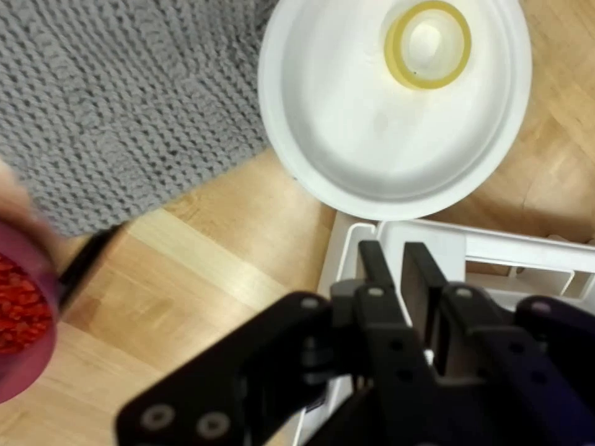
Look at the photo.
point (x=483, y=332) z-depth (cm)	10.0
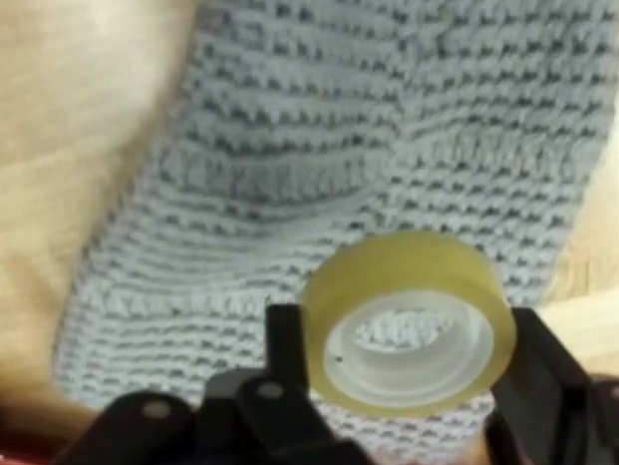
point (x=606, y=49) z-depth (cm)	18.7
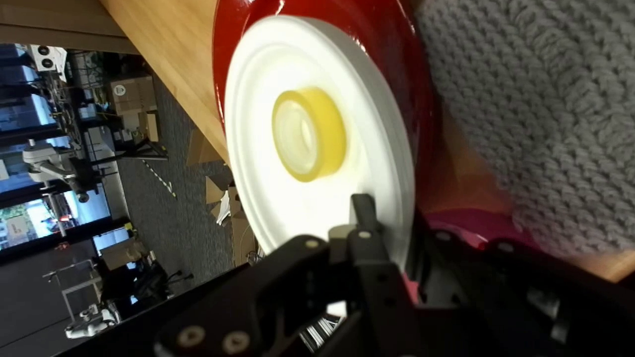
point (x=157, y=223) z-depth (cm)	497.5
